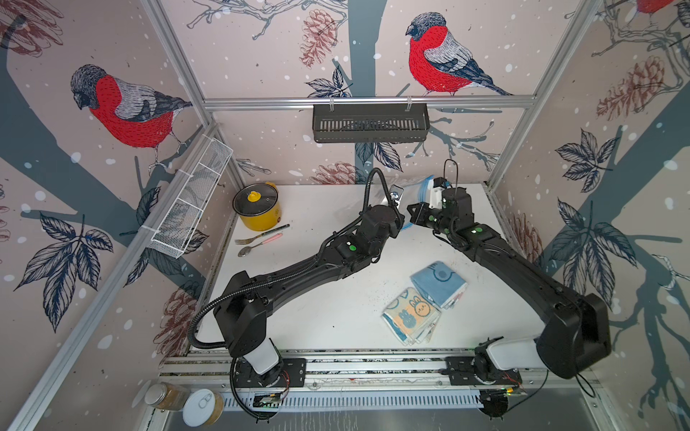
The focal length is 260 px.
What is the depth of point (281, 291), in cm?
46.1
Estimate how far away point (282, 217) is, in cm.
112.0
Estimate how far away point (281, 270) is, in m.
0.492
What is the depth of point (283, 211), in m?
1.138
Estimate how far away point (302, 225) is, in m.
1.092
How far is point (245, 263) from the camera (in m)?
0.981
